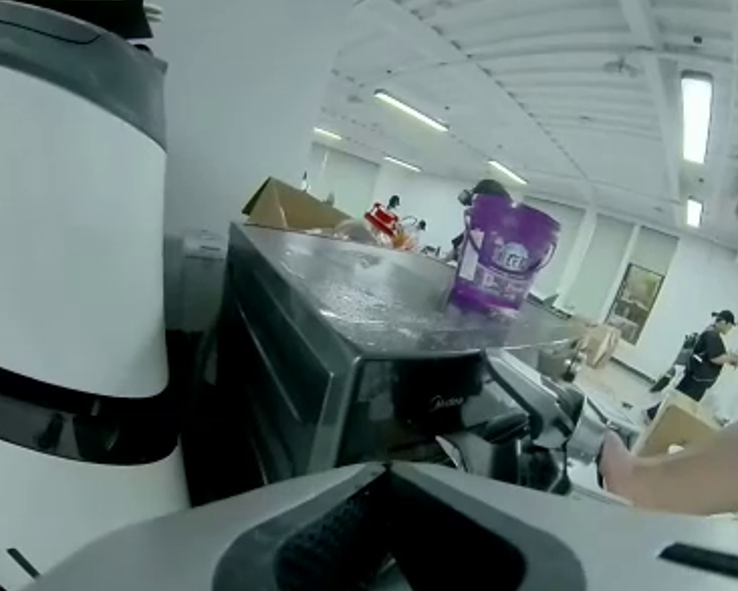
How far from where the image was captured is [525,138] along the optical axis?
3.791 m

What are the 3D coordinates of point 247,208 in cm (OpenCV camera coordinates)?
(-53.9, -38.8, 129.5)

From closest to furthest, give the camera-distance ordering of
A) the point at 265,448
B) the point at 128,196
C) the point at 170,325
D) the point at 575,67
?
the point at 128,196, the point at 265,448, the point at 170,325, the point at 575,67

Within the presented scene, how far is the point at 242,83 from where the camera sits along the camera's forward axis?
48.71 inches

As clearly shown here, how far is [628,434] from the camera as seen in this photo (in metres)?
0.225

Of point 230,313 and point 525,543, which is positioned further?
point 230,313

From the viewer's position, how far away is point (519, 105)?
3.016 m

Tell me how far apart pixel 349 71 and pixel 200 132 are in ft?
10.259

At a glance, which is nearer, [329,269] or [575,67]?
[329,269]

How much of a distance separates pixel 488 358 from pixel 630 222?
6.378 m

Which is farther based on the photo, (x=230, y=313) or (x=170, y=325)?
(x=170, y=325)

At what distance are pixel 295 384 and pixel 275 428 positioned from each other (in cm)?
9.3

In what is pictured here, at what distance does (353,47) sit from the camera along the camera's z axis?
9.240ft

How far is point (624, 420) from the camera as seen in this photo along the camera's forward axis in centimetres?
22.5

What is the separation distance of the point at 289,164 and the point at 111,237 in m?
1.573

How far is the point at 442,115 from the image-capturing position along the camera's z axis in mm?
4092

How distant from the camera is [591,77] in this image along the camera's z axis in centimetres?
196.5

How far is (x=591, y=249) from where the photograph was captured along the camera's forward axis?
495.7 cm

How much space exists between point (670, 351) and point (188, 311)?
6.152 meters

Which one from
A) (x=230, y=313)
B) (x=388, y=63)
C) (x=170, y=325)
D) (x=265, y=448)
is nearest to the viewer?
(x=265, y=448)

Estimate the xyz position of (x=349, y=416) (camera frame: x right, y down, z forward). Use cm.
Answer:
(-1.5, 9.2, 22.0)

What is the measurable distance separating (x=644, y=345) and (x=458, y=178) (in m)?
4.306

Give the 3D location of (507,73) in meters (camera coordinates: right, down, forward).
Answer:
(1.321, -2.220, 2.508)
